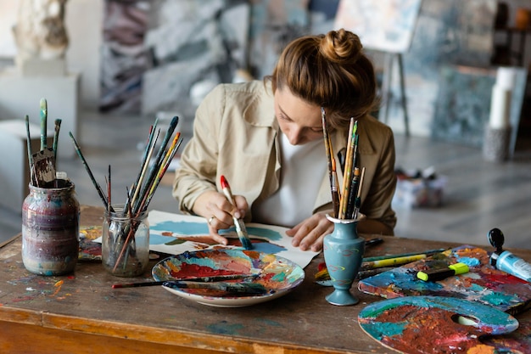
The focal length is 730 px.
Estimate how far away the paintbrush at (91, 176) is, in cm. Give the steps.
Opposite edges: (68, 133), (111, 211)
Actual size parallel to the image plane ≈ 18.4 cm
Size in pixels = √((111 − 68)² + (211 − 133)²) = 89 px
Distance from the camera = focal length × actual size / size in pixels = 730 × 18.4 / 89 = 150.9 cm
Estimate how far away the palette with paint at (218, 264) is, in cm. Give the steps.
Opposite edges: (152, 277), (305, 277)
Actual size parallel to the image plane ≈ 32.0 cm
Size in pixels = 305 − 152 = 153 px
Distance from the camera = focal length × actual size / size in pixels = 730 × 32.0 / 153 = 152.7 cm
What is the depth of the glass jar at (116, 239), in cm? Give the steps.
Opposite edges: (122, 204), (121, 277)
Actual size parallel to the image plane ≈ 14.8 cm
Size in pixels = √((122 − 121)² + (277 − 204)²) = 73 px
Distance from the camera = focal length × actual size / size in pixels = 730 × 14.8 / 73 = 148.0 cm
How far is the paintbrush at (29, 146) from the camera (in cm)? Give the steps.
Opposite edges: (25, 115), (34, 185)
Actual size parallel to the image plane ≈ 13.8 cm
Size in pixels = √((34 − 25)² + (185 − 115)²) = 71 px
Distance from the camera = focal length × actual size / size in pixels = 730 × 13.8 / 71 = 141.9 cm
